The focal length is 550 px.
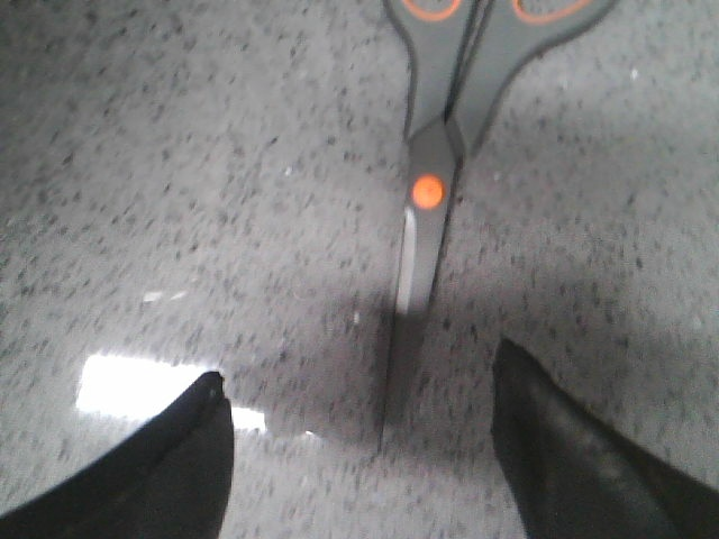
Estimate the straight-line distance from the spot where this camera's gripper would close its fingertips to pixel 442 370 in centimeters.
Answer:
7.1

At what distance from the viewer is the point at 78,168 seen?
0.19m

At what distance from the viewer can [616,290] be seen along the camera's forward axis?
0.18 meters

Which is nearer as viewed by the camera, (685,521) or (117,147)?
(685,521)

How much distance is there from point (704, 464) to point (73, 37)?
9.96 inches

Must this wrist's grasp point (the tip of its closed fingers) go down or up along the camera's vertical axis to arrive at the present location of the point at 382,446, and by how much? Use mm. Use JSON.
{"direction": "down", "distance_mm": 30}

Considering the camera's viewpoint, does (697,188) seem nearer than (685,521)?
No

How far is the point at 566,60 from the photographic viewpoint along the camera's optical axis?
18.9 cm

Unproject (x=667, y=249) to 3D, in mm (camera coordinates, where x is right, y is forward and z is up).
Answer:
(104, 185, 2)

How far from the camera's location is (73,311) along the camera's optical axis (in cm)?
18.4

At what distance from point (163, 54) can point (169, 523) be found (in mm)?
157

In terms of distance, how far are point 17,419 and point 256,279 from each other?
0.295 feet

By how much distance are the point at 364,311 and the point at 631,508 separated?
4.82 inches

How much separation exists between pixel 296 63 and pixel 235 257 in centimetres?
6.9

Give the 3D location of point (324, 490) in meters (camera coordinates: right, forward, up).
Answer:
(-0.010, 0.181, -0.076)

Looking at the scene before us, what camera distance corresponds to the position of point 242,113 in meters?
0.19

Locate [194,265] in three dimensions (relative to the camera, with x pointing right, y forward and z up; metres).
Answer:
(-0.054, 0.185, -0.003)

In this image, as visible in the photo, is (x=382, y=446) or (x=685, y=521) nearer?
(x=685, y=521)

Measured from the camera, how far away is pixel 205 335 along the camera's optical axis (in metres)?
0.18

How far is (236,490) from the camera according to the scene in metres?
0.18

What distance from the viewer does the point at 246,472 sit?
18.1cm

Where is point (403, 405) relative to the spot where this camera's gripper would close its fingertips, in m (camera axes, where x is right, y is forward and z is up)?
(0.013, 0.066, -0.017)

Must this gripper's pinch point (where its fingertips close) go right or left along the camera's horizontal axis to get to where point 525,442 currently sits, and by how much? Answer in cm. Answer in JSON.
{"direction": "right", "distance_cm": 2.7}

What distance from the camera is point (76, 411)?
18.2 cm
